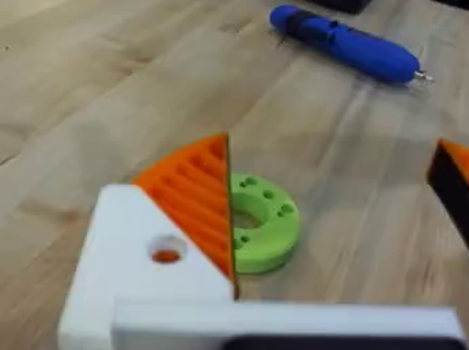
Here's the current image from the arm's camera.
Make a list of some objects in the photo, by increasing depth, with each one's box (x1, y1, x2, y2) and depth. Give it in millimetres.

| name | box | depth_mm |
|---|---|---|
| green plastic ring | [231, 174, 300, 274] | 345 |
| blue electric screwdriver | [269, 5, 431, 83] | 584 |

